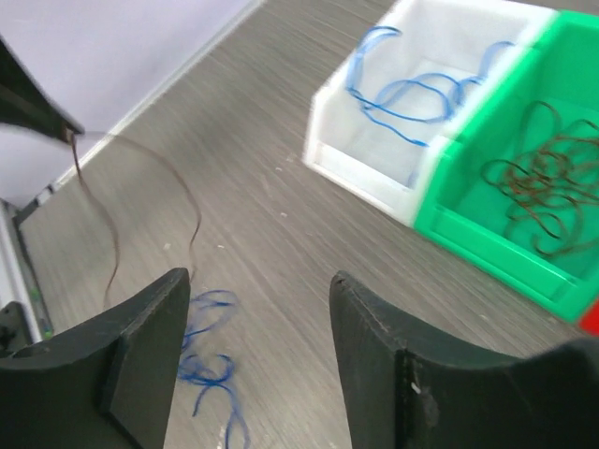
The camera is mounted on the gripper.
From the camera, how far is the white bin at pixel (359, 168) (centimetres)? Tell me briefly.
About 35.0 centimeters from the camera.
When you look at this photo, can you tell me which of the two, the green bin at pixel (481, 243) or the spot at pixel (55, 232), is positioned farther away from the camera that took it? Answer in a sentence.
The spot at pixel (55, 232) sits farther back.
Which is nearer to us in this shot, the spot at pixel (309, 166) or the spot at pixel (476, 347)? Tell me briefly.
The spot at pixel (476, 347).
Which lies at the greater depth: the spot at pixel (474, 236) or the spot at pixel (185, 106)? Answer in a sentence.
The farther one is the spot at pixel (185, 106).
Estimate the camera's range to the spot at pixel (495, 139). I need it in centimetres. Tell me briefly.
33.1 centimeters.
